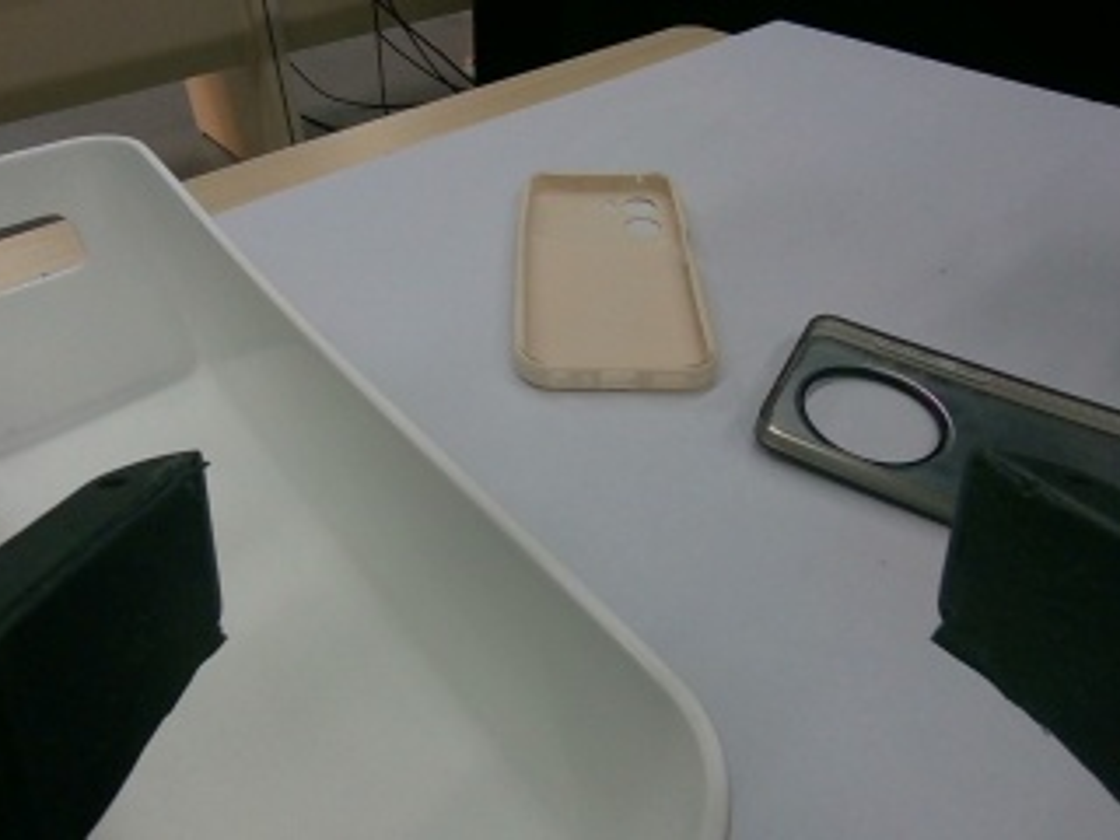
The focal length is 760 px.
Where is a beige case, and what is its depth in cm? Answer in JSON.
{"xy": [614, 281], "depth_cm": 35.7}
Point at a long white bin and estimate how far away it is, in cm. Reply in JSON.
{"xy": [477, 509], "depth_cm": 13.9}
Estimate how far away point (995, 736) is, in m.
0.199
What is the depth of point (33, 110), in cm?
139.4
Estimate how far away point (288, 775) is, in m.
0.192
